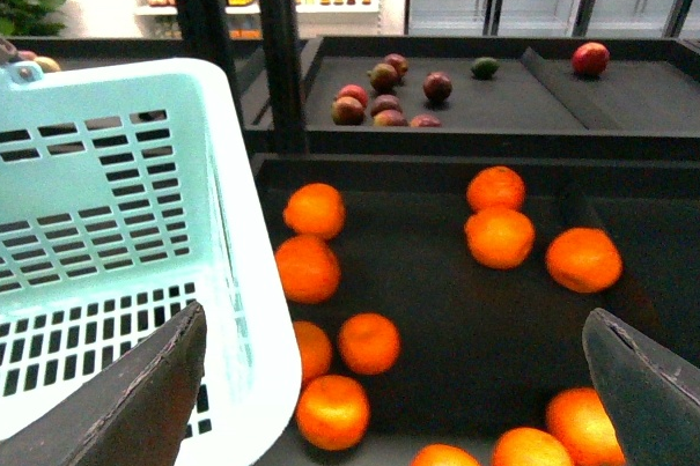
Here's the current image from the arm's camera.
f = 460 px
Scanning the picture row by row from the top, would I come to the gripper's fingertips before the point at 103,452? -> Yes.
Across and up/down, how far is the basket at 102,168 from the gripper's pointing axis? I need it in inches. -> Left by 7.8 inches; down by 2.7 inches.
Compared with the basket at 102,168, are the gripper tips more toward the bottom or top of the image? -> Bottom.
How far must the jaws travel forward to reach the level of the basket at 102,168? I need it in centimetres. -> 23.8 centimetres.
